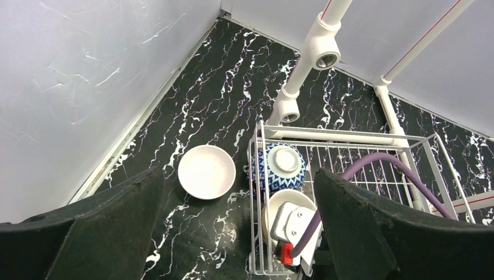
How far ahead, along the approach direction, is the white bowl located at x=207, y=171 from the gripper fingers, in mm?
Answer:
Approx. 209 millimetres
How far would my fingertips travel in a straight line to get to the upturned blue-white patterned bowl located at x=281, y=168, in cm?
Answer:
Approx. 32.7 centimetres
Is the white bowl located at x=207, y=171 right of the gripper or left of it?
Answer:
Left
